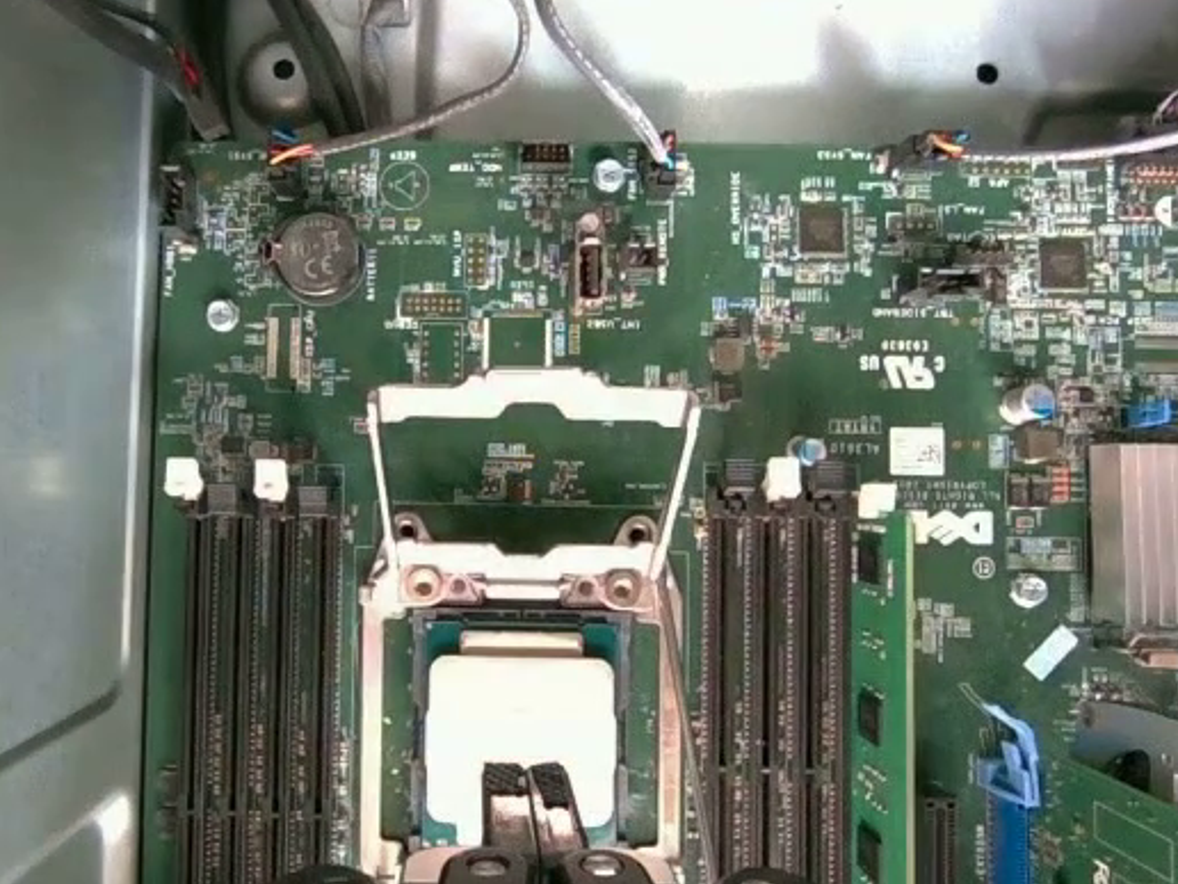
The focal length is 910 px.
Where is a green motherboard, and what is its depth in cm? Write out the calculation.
Position in the image: (928, 336)
Opposite edges: (153, 533), (1120, 565)
Span in the image = √((1120 - 153)² + (565 - 533)²) = 968 px
Physical span ≈ 22.8 cm
Distance from the camera = focal length × physical span / span in the image = 910 × 22.8 / 968 = 21.4 cm
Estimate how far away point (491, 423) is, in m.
0.22
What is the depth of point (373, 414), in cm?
16.5
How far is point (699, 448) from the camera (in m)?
0.22
